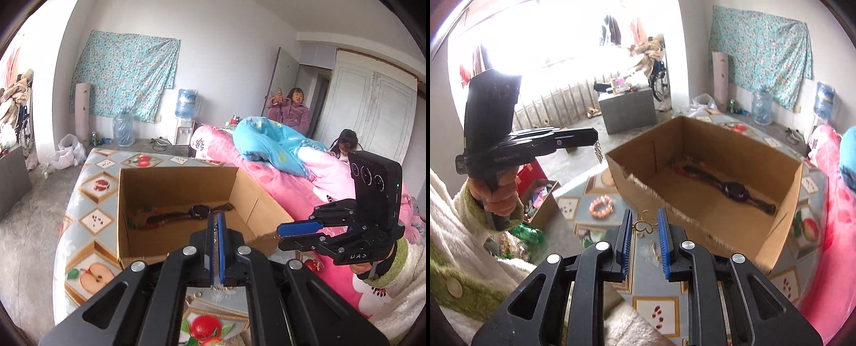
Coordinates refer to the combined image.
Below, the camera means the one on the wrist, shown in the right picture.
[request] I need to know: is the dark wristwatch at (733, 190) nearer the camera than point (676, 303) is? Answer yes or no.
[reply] No
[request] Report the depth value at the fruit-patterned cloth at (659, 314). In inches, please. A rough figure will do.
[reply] The camera is 6 inches from the fruit-patterned cloth at (659, 314).
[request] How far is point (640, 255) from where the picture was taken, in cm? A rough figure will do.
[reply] Roughly 23 centimeters.
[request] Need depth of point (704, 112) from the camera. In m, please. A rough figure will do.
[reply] Close to 0.63 meters.
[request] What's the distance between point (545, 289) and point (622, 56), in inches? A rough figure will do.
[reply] I'd say 120 inches.
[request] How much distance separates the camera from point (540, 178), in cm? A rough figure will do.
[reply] The depth is 115 centimeters.
